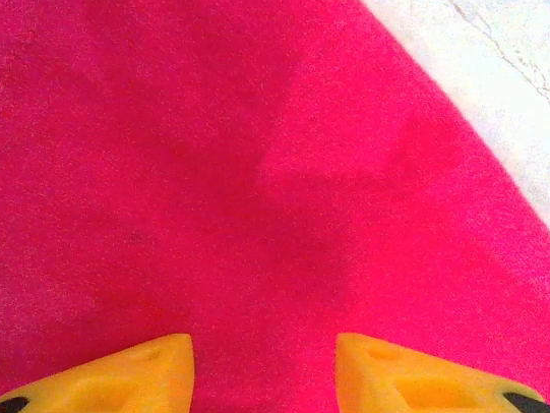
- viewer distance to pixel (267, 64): 8.0 centimeters
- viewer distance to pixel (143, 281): 8.7 centimeters
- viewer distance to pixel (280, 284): 9.8 centimeters
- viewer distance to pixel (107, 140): 7.7 centimeters
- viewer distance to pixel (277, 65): 8.1 centimeters
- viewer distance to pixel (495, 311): 12.7 centimeters
